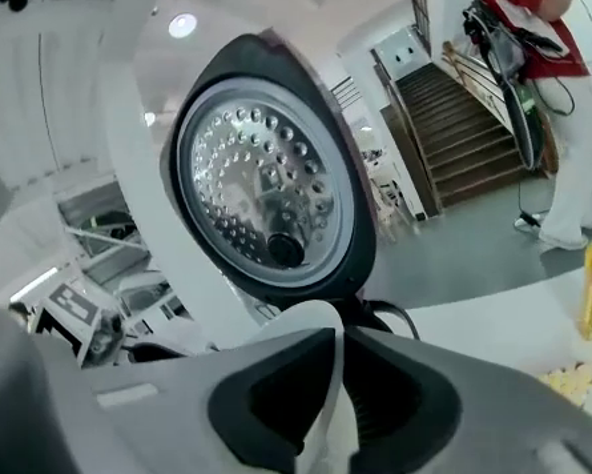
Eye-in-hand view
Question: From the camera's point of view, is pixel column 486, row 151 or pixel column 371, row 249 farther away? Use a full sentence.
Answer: Given pixel column 371, row 249 and pixel column 486, row 151, the farther one from the lens is pixel column 486, row 151.

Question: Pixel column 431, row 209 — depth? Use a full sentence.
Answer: Relative to the camera, pixel column 431, row 209 sits at a depth of 183.2cm.

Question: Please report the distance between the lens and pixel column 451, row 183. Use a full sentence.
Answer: The camera sees pixel column 451, row 183 at a depth of 182.4cm.

